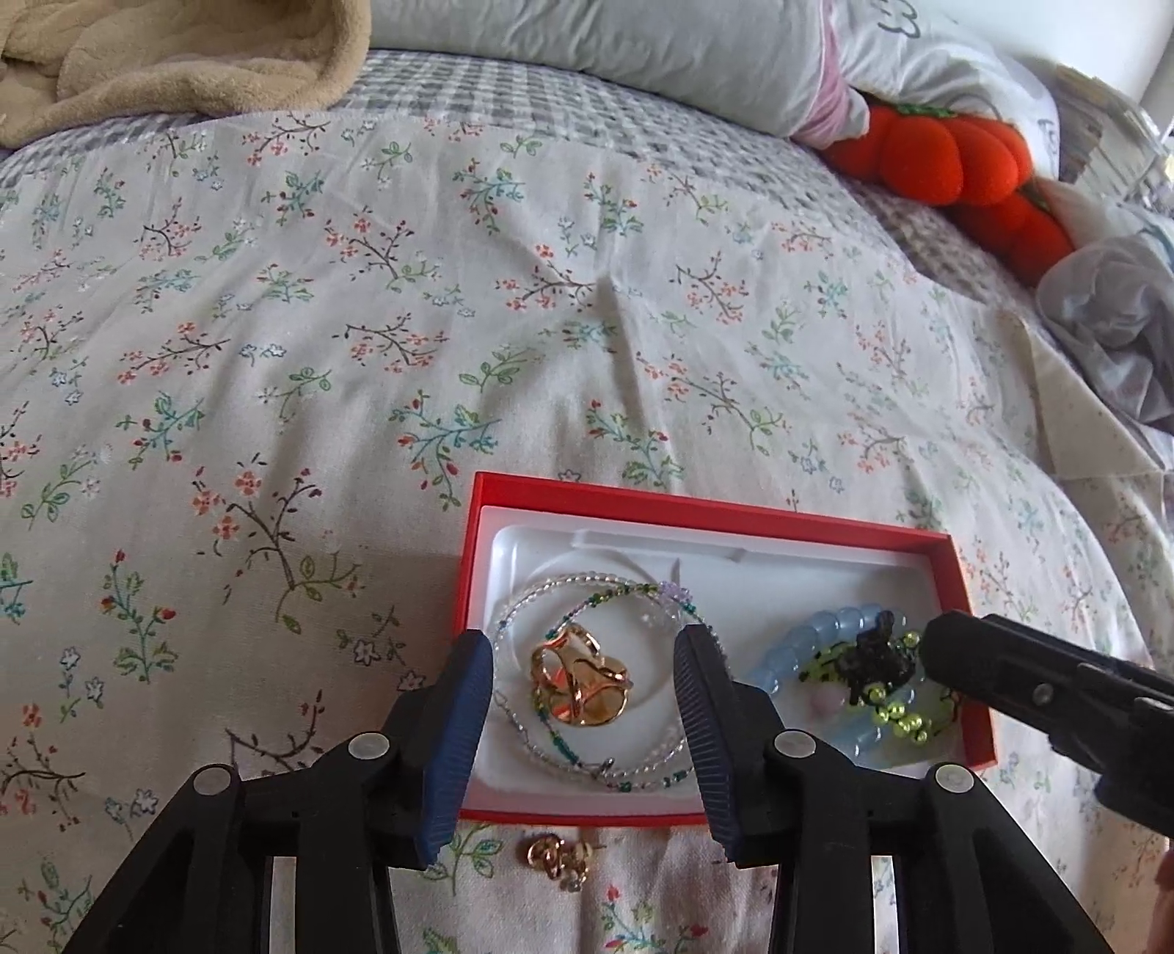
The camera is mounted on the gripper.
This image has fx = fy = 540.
Prompt: the gold charm near column 588, row 687 how wide
Round it. Say it as you would aloud.
Response: Three centimetres

Prompt: In three-dimensional space, how far apart are the red box near column 511, row 492 and the gold charm near column 588, row 687? Round it. Say it as you would aloud.
Response: Six centimetres

Prompt: what depth is the red box near column 511, row 492 at
Round it. Say it as you would aloud.
Response: Fifteen centimetres

Prompt: Distance of the gold charm near column 588, row 687 from the lens? Round it. Say it as you would aloud.
Response: Fourteen centimetres

